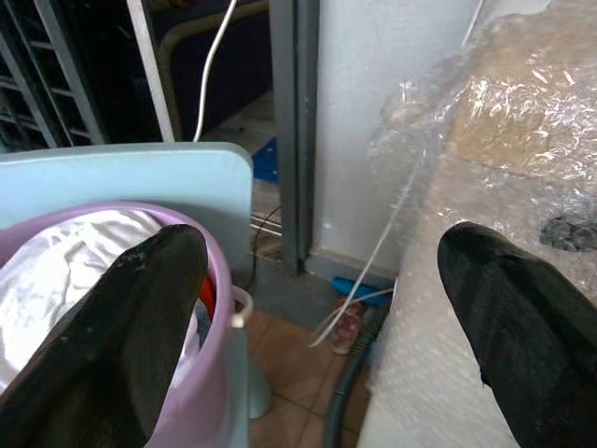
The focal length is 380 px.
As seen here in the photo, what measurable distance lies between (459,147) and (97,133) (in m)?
1.247

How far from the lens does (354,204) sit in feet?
3.240

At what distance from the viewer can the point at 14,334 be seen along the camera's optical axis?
0.374 m

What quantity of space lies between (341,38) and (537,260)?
0.796 m

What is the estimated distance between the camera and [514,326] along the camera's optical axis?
0.070 meters

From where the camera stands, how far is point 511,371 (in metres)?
0.072

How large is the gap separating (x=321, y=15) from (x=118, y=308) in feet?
2.701

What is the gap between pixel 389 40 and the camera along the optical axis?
0.738m

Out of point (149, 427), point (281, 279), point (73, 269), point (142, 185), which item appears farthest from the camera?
point (281, 279)

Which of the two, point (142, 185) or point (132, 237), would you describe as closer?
point (132, 237)

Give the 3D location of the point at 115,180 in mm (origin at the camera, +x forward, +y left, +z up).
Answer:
(495, 239, 51)

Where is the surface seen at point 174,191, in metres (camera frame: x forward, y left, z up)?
(0.509, 0.166, 0.038)

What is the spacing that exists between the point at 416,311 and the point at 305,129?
2.145 feet

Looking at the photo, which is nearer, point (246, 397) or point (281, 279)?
point (246, 397)

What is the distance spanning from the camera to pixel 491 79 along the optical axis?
192mm

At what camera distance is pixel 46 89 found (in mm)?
1193

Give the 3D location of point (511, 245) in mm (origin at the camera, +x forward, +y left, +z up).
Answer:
(85, -48, -6)

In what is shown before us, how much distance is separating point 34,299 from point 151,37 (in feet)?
3.092

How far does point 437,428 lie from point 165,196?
16.21 inches

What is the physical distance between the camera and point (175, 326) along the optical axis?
82 mm

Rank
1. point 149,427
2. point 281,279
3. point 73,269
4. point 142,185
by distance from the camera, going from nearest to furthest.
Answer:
point 149,427 < point 73,269 < point 142,185 < point 281,279

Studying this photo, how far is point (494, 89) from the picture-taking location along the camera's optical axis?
0.191m
